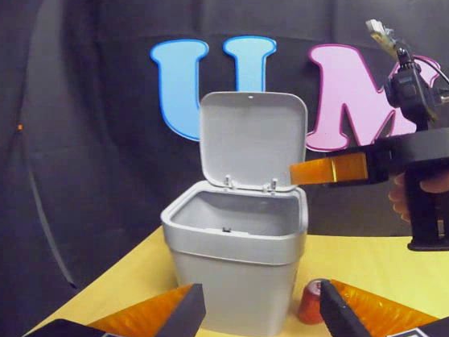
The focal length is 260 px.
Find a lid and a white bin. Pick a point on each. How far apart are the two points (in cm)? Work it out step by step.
Lid: pixel (251, 121), depth ~ 45.4 cm
White bin: pixel (233, 222), depth ~ 54.6 cm
Gap across the image ~ 23.6 cm
Depth gap = 54.6 - 45.4 = 9.2 cm
Distance = sqrt(gap across the image**2 + depth gap**2) = sqrt(23.6**2 + 9.2**2) = 25.3 cm
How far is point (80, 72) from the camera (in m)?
0.609
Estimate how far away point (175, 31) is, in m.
0.579
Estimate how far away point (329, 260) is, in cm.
65.9
